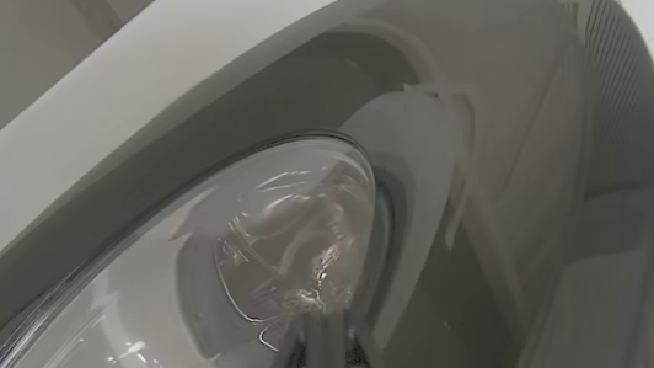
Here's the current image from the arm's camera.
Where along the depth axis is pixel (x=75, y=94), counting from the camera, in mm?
443 mm or so.
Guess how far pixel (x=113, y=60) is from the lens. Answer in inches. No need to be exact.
It's 17 in away.
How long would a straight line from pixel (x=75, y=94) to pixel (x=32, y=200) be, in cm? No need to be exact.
Somewhere around 11 cm.
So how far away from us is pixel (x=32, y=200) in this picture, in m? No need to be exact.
0.49 m, roughly.
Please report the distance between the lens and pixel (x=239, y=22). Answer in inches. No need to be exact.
Looks like 16 in.
